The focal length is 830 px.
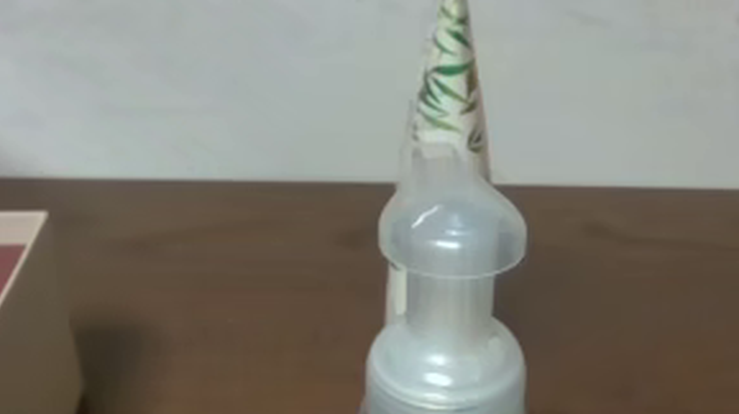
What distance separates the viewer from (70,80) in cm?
59.2

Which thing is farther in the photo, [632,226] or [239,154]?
[239,154]

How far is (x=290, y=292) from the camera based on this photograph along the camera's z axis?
0.482m

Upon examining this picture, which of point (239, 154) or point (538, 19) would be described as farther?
point (239, 154)

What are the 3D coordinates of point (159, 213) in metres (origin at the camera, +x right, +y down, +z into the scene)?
(-0.137, 0.006, 0.573)

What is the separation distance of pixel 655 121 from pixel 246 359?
356mm

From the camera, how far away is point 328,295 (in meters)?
0.479

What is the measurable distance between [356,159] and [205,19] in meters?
0.138

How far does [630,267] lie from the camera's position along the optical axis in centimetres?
50.9

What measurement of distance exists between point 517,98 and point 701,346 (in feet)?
0.775

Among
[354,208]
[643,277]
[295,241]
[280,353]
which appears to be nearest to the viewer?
[280,353]

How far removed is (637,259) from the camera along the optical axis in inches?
20.47

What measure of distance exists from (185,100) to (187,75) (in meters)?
0.019

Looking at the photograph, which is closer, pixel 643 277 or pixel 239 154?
pixel 643 277

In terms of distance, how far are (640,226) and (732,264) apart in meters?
0.072

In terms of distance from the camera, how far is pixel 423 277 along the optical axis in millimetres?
174

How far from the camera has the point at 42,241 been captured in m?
0.345

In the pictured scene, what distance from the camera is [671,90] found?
59.0 cm

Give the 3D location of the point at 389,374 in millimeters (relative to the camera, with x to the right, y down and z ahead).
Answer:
(5, 38, 186)

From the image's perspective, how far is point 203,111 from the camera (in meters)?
0.602

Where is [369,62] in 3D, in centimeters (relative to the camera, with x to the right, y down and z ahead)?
(0.2, -9.8, 58.5)

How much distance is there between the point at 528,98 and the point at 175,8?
24.4cm

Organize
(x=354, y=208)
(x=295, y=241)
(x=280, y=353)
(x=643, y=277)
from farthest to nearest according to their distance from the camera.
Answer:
1. (x=354, y=208)
2. (x=295, y=241)
3. (x=643, y=277)
4. (x=280, y=353)
